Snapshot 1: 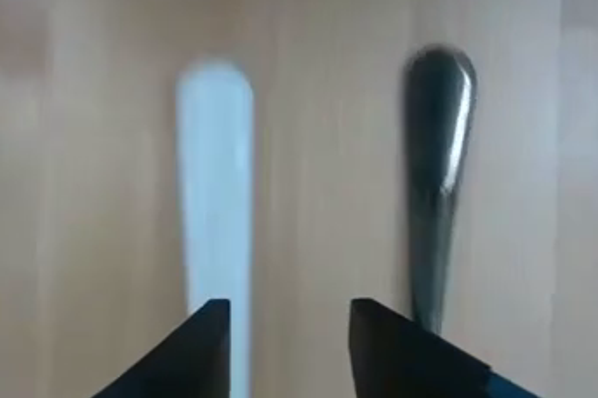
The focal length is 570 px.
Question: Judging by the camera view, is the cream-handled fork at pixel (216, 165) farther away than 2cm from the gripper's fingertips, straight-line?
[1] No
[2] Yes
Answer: 2

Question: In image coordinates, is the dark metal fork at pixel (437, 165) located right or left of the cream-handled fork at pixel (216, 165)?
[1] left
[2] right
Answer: 2

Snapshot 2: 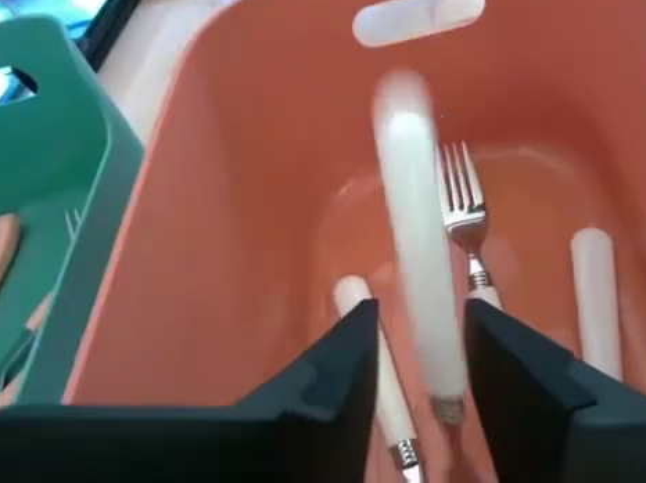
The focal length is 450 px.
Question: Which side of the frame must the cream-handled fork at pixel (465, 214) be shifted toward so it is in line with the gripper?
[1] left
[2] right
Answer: 1

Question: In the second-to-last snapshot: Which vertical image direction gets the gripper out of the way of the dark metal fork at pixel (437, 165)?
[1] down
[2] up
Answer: 1

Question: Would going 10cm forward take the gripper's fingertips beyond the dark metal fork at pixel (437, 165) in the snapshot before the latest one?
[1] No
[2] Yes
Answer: 2

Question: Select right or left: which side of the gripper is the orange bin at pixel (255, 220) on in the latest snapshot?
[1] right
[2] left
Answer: 2

